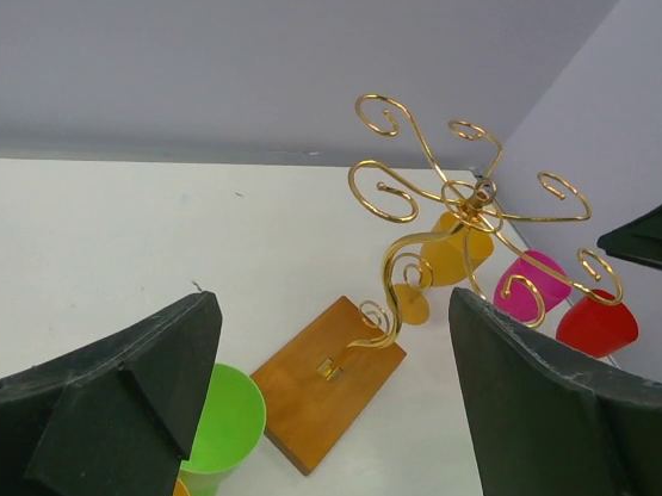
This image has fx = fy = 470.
Prompt: Estimate the real-world distance between pixel (577, 378) and pixel (303, 490). No need to be exact. Write numbers in words.
Response: forty-nine centimetres

Prompt: What's the z-distance of pixel (577, 378) from the camera? No need to be exact. Write numbers in words.
Response: seven centimetres

Prompt: Depth reading at pixel (630, 137)? No need to be exact. Write numbers in words.
Response: eighty-three centimetres

Prompt: farther from camera: pixel (303, 490) than pixel (492, 92)?
Response: nope

Prompt: What's the distance to pixel (461, 285) from the camera position? No need to be exact. Write numbers in words.
Response: seventy-eight centimetres

Prompt: Distance of pixel (41, 162) from the lens? No need to be exact. Write numbers in words.
Response: sixty-three centimetres

Prompt: If I'm looking through this camera, how far away is pixel (589, 171)? No need to be exact. Write numbers in words.
Response: ninety centimetres

Prompt: Not the pixel distance, the real one: how far is pixel (461, 285) from pixel (589, 171)? No need to be exact. Write numbers in words.
Response: thirty-eight centimetres

